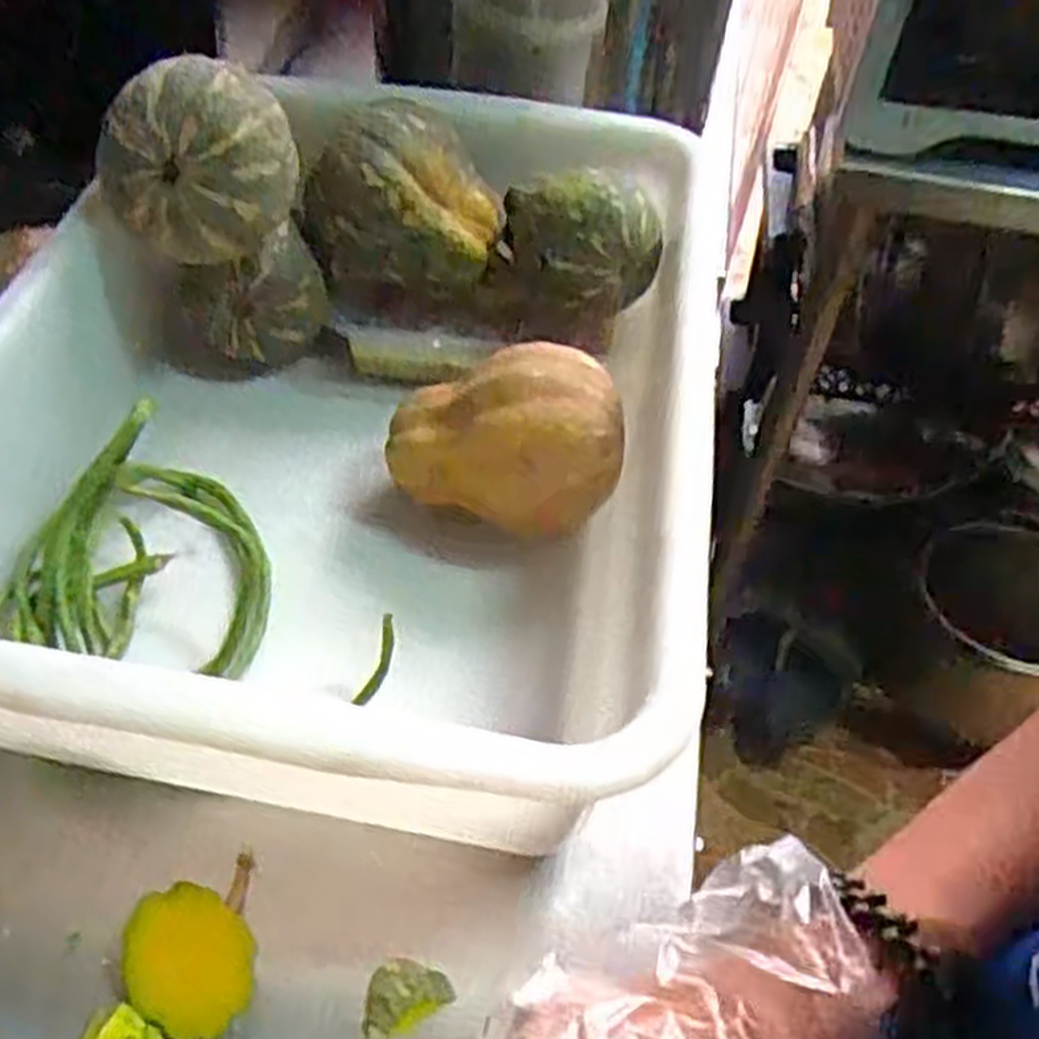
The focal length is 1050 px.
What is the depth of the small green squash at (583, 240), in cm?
63.0
